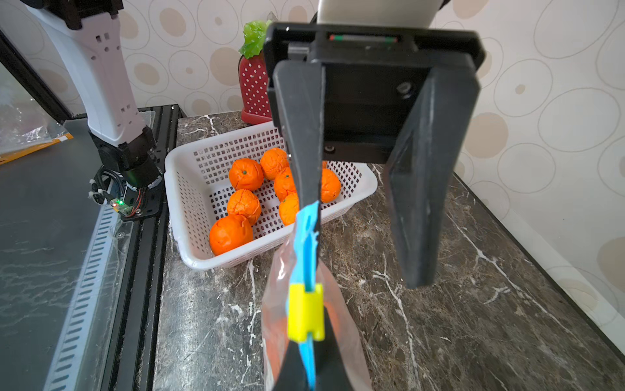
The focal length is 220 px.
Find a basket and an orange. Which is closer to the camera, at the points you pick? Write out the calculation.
Basket: at (198, 163), depth: about 46.2 cm
Orange: at (244, 204), depth: about 41.2 cm
Compare the depths: 41.2 < 46.2
Closer: orange
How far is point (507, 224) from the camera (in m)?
0.526
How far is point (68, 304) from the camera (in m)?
0.351
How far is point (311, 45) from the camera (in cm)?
10.0
